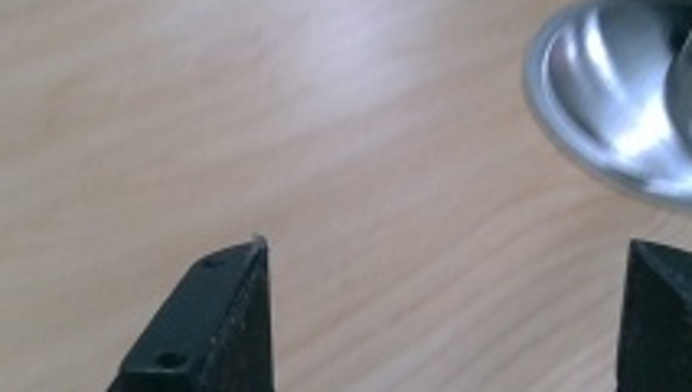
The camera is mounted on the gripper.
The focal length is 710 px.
please estimate depth for point (422, 50)
Use millimetres.
Answer: Approximately 334 mm
Is distance camera to point (63, 200) smaller than 220 mm?
Answer: No
Estimate how far from the lens point (605, 44) is. Use millimetres.
Answer: Approximately 327 mm
